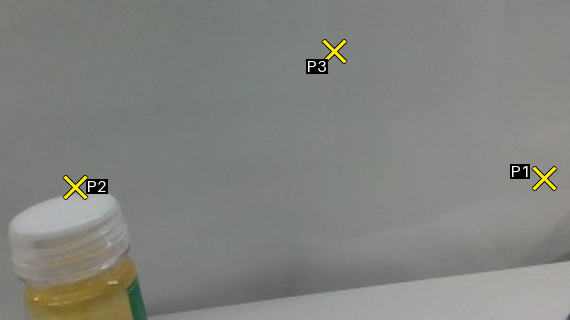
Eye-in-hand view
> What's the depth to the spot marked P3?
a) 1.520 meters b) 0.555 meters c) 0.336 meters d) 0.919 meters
b)
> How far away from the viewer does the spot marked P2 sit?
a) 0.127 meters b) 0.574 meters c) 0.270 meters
b)
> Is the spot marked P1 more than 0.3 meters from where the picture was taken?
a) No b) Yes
b)
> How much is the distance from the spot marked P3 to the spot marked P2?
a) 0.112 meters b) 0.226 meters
b)
